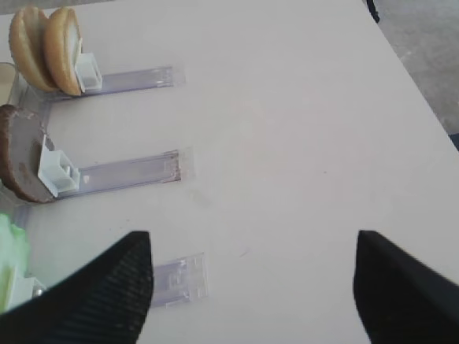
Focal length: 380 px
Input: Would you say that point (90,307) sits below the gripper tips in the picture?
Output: yep
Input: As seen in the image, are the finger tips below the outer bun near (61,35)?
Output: yep
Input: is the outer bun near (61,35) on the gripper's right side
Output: nope
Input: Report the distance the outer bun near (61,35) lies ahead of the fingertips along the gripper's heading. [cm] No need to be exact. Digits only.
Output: 33
